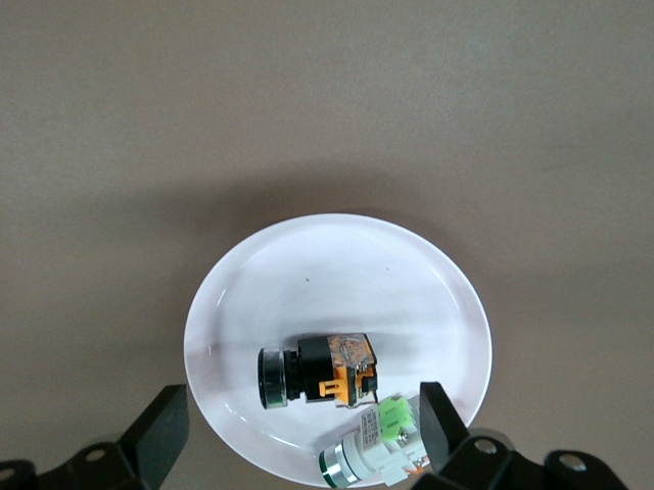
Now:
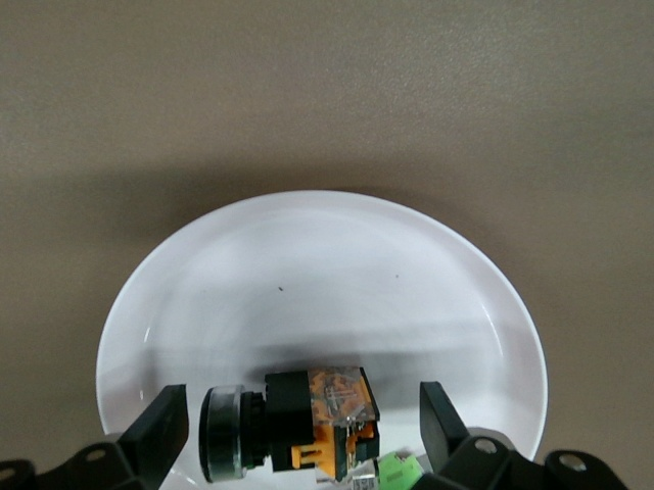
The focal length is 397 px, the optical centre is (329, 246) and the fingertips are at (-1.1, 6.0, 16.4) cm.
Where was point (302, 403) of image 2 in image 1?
[325, 355]
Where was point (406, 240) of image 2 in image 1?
[393, 244]
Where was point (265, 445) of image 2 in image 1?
[301, 382]
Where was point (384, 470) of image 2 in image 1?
[383, 407]
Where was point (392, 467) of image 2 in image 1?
[389, 405]
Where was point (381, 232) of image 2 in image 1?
[376, 239]
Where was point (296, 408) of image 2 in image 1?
[321, 358]
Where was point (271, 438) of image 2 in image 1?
[305, 375]
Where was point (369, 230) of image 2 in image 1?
[368, 238]
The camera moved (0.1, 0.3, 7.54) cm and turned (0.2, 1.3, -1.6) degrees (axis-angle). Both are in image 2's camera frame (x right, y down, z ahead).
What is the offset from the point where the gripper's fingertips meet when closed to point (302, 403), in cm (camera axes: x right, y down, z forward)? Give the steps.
Same point in image 1: (325, 355)
Lens distortion: small
Corrected for the turn = (325, 355) rotated by (-0.2, -1.3, 1.6) degrees = (313, 356)
Shift in y = 356 - 403 = -47 px
Pixels from centre = 356 - 246 = 110 px
Depth = (focal length * move down - pixels from centre * move ahead) / shift = (397 * 0.3 - 110 * 7.54) / (-47) = (119.1 - 829.4) / (-47) = -710.3 / (-47) = 15.1 cm
Right of the camera = (x - centre x) * depth / focal length = (302 - 329) * 15.1 / 397 = -1.0 cm
Down from the camera = (y - centre y) * depth / focal length = (403 - 246) * 15.1 / 397 = 6.0 cm
From the fingertips = (right, down, depth) - fingertips = (-1.0, 6.0, 15.1) - (-1.1, 6.0, 16.4) = (0.1, 0.0, -1.3) cm
Between the fingers? yes
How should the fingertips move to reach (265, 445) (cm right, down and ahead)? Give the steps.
Same point in image 1: (301, 382)
Lens distortion: small
Corrected for the turn = (301, 382) rotated by (-0.2, -1.3, 1.6) degrees = (288, 383)
Shift in y = 383 - 445 = -62 px
Pixels from centre = 383 - 246 = 137 px
Depth = (focal length * move down - pixels from centre * move ahead) / shift = (397 * 0.3 - 137 * 7.54) / (-62) = (119.1 - 1032.98) / (-62) = -913.88 / (-62) = 14.7 cm
Right of the camera = (x - centre x) * depth / focal length = (265 - 329) * 14.7 / 397 = -2.4 cm
Down from the camera = (y - centre y) * depth / focal length = (445 - 246) * 14.7 / 397 = 7.4 cm
From the fingertips = (right, down, depth) - fingertips = (-2.4, 7.4, 14.7) - (-1.1, 6.0, 16.4) = (-1.3, 1.4, -1.7) cm
Between the fingers? maybe
